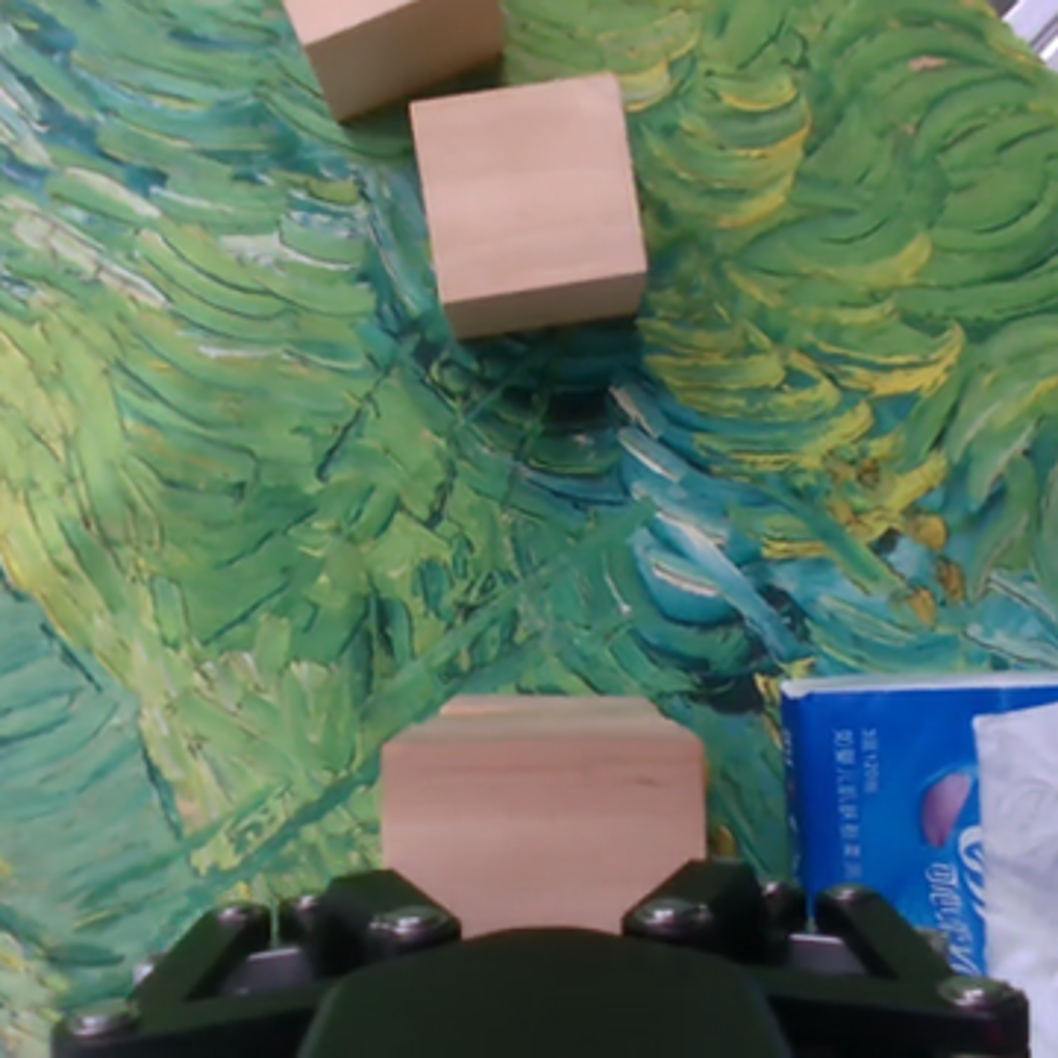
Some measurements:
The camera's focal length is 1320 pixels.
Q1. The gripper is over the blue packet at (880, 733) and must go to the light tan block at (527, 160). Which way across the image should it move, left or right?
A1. Left

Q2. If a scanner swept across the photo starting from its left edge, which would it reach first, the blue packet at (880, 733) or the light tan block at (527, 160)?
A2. The light tan block

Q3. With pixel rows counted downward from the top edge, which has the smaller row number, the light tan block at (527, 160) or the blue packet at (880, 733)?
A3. The light tan block

